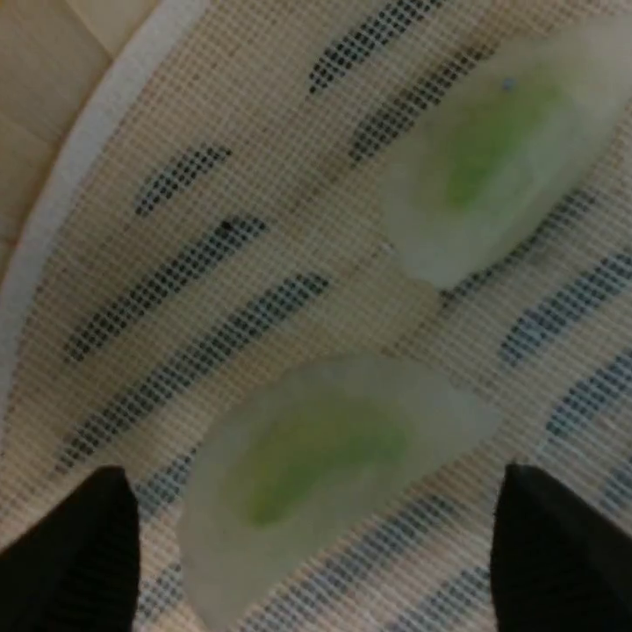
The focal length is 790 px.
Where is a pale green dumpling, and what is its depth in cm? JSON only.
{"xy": [361, 422], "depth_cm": 12.0}
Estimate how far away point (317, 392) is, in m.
0.121
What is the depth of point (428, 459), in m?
0.119
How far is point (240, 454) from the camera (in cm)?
12.1
